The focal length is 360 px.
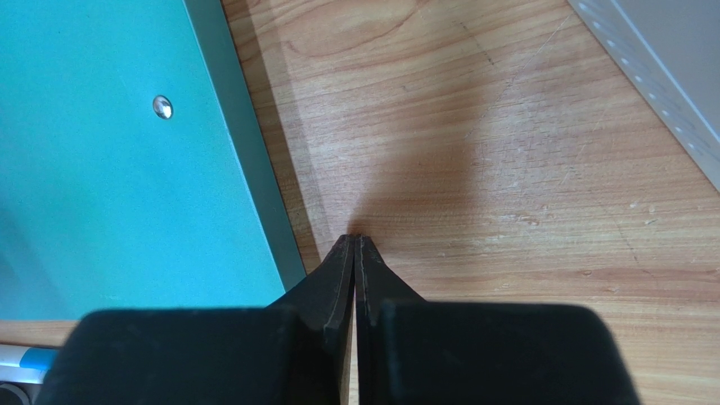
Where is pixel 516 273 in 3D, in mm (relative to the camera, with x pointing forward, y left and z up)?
(141, -63, -28)

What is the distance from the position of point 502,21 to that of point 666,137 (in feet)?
0.203

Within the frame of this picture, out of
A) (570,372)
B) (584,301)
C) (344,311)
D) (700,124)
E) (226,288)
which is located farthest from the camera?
(226,288)

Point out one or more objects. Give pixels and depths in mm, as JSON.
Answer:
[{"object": "white file rack", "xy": [667, 67], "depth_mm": 103}, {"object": "worktop", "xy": [507, 169], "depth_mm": 125}]

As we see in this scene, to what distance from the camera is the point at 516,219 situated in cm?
13.2

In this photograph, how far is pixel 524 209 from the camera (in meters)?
0.130

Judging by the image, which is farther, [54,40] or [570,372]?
[54,40]

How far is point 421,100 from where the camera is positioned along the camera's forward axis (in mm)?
122

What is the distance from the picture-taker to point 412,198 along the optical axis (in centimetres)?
13.8

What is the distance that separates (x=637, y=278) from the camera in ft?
0.428

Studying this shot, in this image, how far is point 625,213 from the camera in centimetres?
12.2

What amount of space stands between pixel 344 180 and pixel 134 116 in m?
0.090

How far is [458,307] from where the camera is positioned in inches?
1.32

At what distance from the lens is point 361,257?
113 millimetres

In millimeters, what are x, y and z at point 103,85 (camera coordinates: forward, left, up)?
(144, 101, 47)

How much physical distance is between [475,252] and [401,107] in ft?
0.207

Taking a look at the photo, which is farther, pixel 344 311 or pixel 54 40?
pixel 54 40

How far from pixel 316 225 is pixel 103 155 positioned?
0.329 feet
